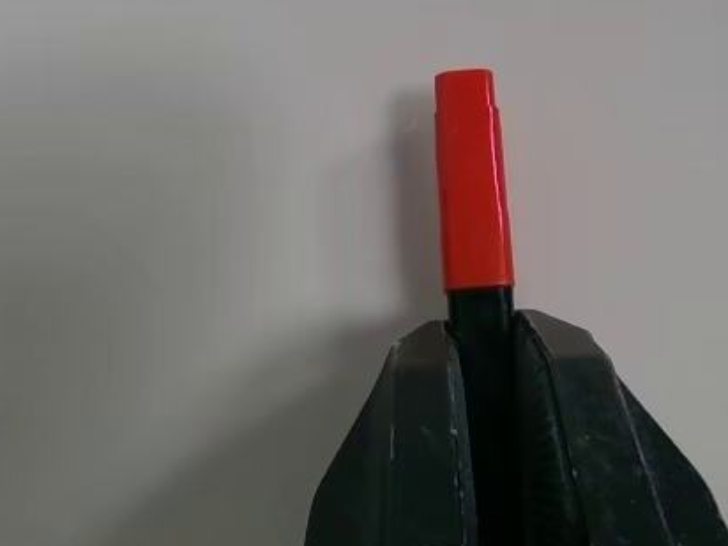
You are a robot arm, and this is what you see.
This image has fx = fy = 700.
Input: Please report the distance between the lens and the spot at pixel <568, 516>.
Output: 6.1 cm
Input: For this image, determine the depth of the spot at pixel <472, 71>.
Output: 10.0 cm
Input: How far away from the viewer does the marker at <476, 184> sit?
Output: 9.7 cm
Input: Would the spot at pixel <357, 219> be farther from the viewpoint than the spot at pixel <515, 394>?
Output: yes
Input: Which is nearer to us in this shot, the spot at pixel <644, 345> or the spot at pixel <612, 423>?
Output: the spot at pixel <612, 423>
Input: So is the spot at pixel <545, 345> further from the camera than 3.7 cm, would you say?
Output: yes
